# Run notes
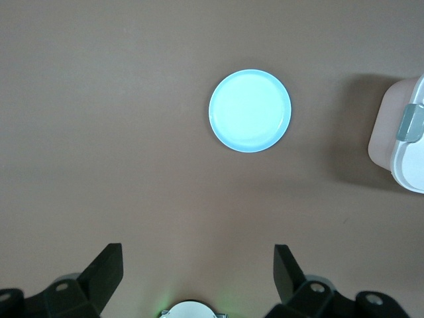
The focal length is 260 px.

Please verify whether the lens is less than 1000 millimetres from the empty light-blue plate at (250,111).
Yes

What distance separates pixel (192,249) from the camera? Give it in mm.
676 millimetres

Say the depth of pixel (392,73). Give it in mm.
564 millimetres

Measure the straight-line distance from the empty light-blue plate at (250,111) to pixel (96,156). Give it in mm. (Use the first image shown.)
390 millimetres

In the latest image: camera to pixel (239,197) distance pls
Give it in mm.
640 millimetres

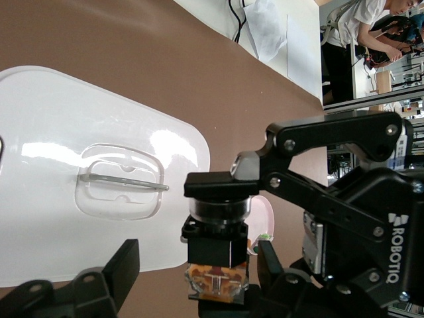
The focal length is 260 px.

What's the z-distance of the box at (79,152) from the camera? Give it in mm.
301 millimetres

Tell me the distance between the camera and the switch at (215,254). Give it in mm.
130 millimetres

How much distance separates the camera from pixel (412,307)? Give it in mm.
132 millimetres

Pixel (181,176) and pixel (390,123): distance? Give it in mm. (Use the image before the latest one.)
465 millimetres

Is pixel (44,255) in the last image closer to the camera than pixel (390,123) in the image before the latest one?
Yes

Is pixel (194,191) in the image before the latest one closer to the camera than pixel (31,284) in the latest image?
No

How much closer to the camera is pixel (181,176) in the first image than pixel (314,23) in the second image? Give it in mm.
698 millimetres

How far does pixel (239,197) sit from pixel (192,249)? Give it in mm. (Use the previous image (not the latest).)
189 millimetres

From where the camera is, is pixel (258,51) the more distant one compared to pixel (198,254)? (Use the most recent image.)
Yes

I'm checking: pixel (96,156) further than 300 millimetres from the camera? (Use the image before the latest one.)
Yes

